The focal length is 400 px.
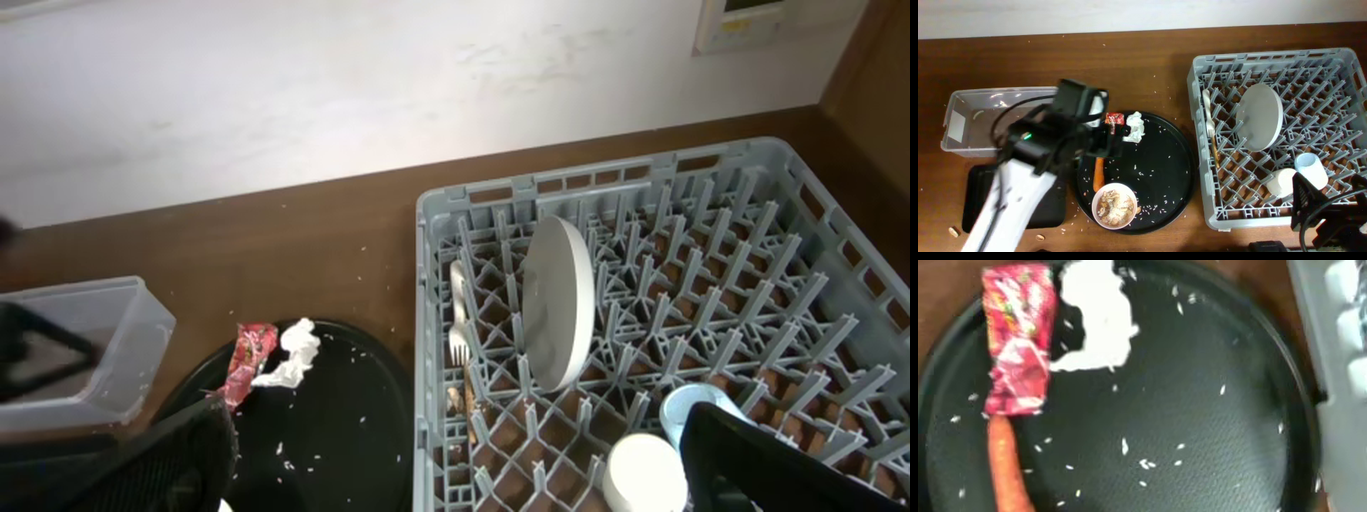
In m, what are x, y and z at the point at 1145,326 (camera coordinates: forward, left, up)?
(0.368, -0.001, 0.053)

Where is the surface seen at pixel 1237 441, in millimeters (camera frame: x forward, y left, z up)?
(382, -88, -53)

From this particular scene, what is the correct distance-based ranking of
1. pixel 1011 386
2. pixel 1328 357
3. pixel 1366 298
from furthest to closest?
pixel 1328 357 → pixel 1366 298 → pixel 1011 386

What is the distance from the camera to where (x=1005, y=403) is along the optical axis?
307 mm

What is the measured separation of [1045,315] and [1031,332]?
0.019 meters

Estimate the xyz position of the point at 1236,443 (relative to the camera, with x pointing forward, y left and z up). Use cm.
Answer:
(38.1, -8.7, -5.4)

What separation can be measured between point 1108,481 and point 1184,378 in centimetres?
11.7

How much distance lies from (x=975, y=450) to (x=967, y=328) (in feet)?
0.336

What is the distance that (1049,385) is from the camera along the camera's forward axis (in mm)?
340

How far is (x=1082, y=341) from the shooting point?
1.145 feet

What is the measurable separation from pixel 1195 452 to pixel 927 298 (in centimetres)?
27.2

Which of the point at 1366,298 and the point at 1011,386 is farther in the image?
the point at 1366,298

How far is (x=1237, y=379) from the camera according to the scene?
0.387 m

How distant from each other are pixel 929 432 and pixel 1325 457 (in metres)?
0.361

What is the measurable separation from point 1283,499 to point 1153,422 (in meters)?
0.147

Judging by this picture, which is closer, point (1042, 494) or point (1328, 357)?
point (1042, 494)

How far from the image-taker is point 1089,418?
0.347 meters

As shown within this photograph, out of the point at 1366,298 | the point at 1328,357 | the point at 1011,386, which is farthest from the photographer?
the point at 1328,357

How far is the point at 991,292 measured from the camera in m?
0.311

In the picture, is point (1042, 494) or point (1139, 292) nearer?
point (1042, 494)

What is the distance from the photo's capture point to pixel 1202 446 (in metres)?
0.372

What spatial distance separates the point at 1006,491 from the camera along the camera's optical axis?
0.302 meters

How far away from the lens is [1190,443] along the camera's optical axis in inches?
14.55
